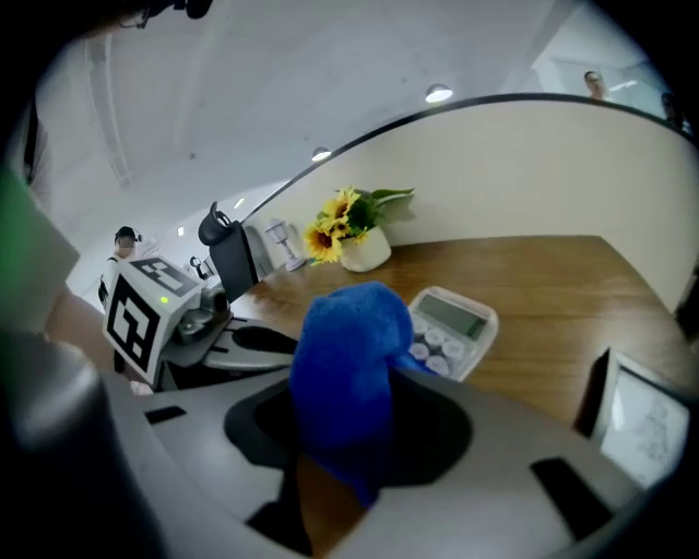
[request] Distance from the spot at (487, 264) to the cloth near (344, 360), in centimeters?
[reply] Just about 27.4 centimeters.
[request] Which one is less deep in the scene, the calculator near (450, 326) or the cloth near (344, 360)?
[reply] The cloth is the nearer one.
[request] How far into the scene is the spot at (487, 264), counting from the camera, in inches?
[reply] Roughly 8.7 inches from the viewpoint.
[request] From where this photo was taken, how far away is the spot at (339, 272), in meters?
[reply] About 0.407 meters.
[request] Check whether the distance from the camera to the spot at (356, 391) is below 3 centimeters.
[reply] No.
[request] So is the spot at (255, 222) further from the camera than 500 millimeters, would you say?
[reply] Yes.
